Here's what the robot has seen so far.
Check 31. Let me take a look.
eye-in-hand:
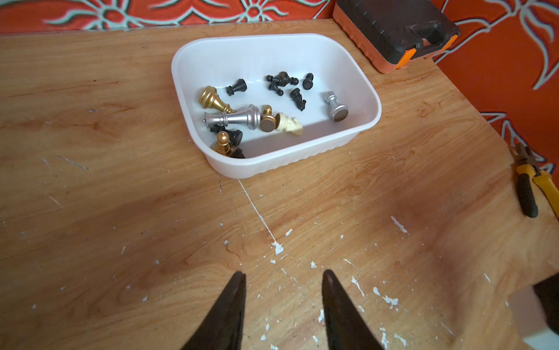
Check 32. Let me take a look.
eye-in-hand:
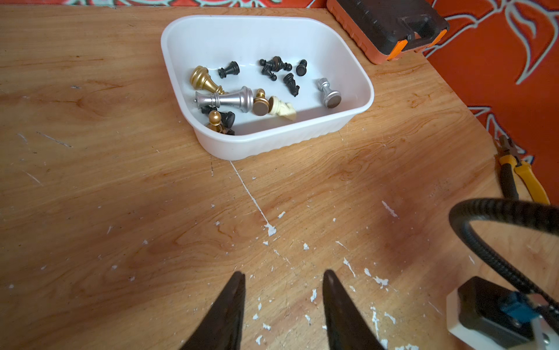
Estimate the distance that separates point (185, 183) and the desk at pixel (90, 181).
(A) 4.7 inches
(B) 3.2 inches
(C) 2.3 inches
B
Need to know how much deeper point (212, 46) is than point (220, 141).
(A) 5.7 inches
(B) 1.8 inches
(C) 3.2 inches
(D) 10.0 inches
C
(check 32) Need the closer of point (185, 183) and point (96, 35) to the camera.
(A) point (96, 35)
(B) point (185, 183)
B
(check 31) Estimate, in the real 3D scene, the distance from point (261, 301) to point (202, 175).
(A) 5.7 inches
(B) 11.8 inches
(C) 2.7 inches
A
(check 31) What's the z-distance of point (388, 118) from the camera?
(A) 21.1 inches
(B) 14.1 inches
B
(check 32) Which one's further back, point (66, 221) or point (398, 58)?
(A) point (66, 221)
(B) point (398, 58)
B
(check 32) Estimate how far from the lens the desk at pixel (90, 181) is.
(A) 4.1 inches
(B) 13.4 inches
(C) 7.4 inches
C
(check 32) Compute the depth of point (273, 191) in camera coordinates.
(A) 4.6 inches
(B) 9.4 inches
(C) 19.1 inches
B
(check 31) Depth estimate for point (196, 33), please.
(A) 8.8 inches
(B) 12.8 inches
B
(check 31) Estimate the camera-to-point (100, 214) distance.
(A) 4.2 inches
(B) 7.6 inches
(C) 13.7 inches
B
